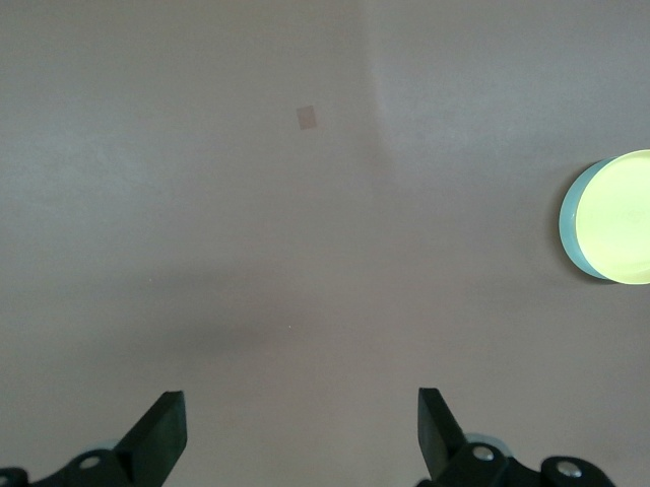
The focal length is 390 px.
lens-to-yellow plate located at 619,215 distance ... 54.7 cm
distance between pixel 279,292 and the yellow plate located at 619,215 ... 49.5 cm
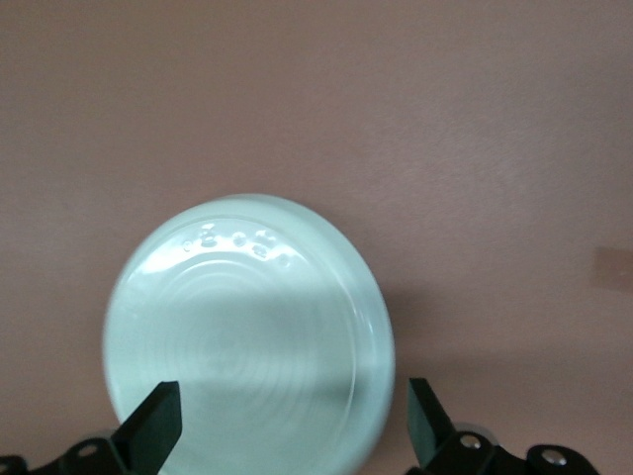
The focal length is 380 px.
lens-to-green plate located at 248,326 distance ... 21.9 cm
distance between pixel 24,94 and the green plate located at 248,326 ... 23.0 cm
